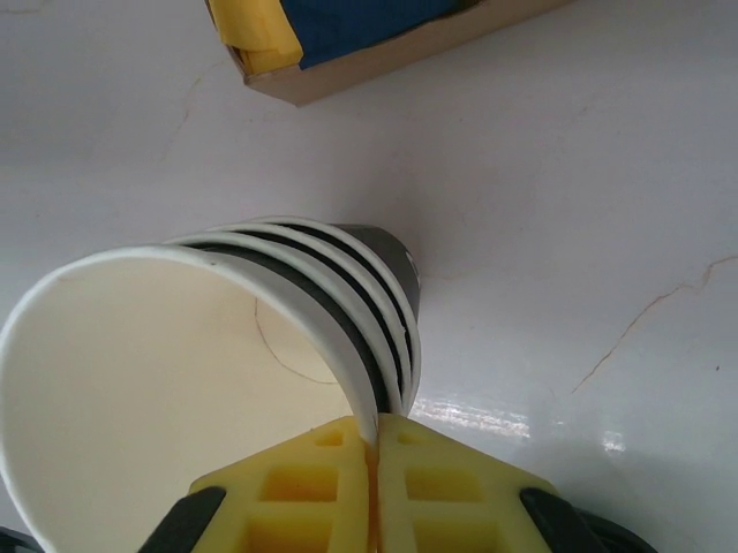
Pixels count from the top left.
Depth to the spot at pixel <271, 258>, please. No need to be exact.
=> Approximately 97 millimeters
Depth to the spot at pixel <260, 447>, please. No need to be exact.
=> Approximately 146 millimeters
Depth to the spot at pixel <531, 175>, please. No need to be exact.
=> Approximately 218 millimeters
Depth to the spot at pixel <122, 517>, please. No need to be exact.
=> Approximately 112 millimeters
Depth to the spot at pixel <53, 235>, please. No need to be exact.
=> Approximately 315 millimeters
